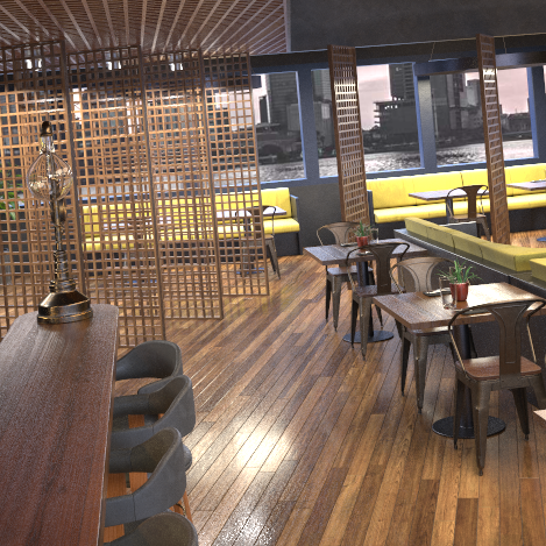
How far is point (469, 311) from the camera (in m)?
5.936
